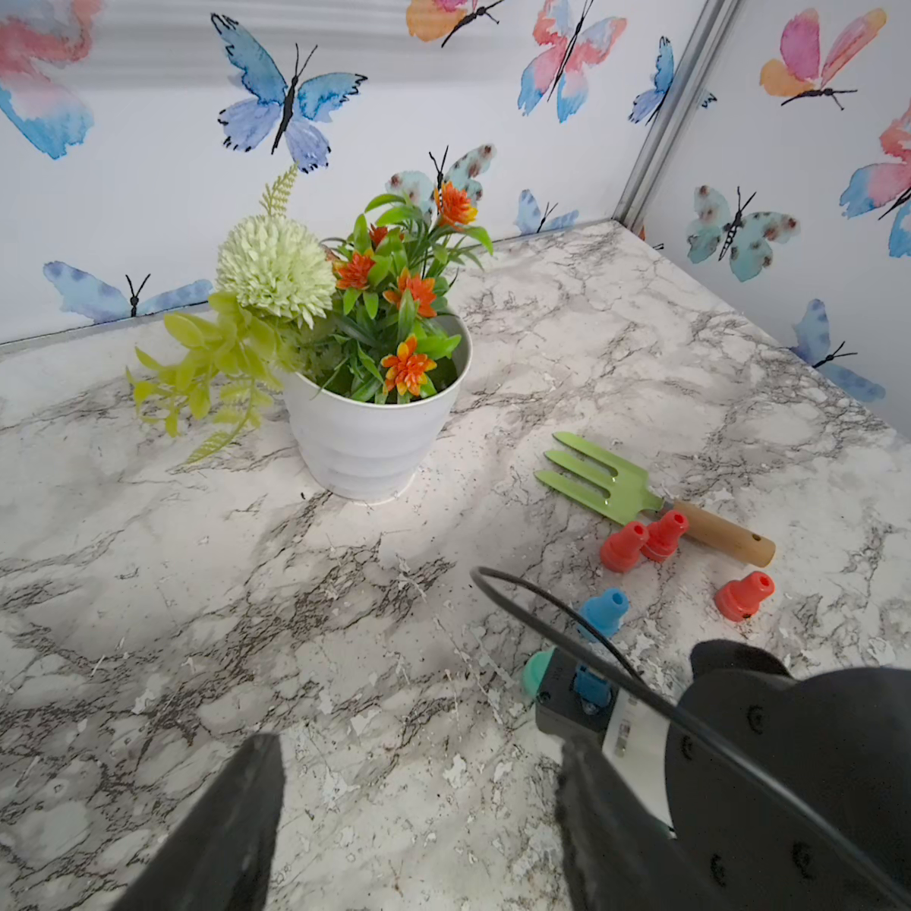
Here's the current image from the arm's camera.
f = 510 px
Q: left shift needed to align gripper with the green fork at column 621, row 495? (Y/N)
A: N
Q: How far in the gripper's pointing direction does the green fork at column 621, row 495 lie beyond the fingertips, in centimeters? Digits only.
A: 31.4
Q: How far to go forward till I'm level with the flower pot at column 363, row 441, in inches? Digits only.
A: 9.0
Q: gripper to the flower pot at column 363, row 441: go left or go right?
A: left
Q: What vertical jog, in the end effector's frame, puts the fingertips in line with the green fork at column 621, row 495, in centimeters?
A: down: 13.0
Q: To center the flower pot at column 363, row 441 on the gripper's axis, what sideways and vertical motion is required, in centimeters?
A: left: 3.1; down: 4.4
